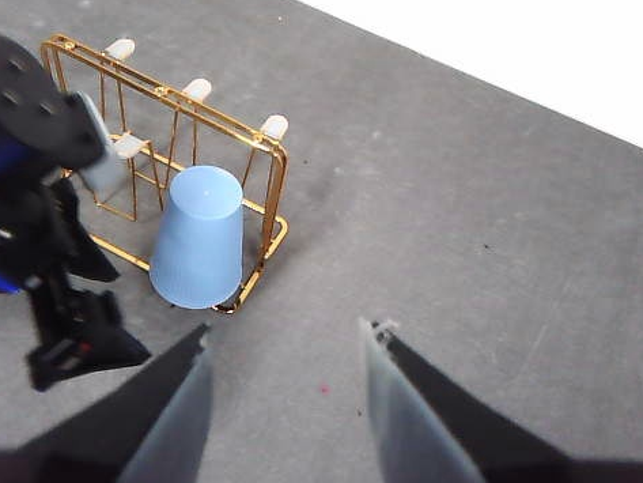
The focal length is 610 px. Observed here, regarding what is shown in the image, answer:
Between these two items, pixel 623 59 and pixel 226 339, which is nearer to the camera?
pixel 226 339

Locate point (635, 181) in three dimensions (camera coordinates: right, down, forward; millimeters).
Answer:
(398, -76, 794)

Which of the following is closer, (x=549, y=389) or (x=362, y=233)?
(x=549, y=389)

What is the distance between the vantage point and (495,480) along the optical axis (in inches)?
2.91

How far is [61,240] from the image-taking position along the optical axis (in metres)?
0.343

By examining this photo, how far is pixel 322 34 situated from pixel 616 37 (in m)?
0.365

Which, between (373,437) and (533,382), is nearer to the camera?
(373,437)

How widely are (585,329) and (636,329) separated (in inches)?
2.38

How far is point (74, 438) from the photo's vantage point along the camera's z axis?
81mm

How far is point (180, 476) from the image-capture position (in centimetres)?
10.1

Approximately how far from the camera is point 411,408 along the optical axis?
0.328 ft

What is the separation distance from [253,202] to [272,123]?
0.147 metres

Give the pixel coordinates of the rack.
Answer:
(277, 168)

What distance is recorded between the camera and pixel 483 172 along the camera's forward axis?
74.6 centimetres

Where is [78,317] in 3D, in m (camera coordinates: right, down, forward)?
(-0.144, 0.045, 0.362)

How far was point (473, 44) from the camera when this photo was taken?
821mm

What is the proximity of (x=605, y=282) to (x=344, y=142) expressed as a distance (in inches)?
12.93

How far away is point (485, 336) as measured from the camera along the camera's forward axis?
2.022 ft
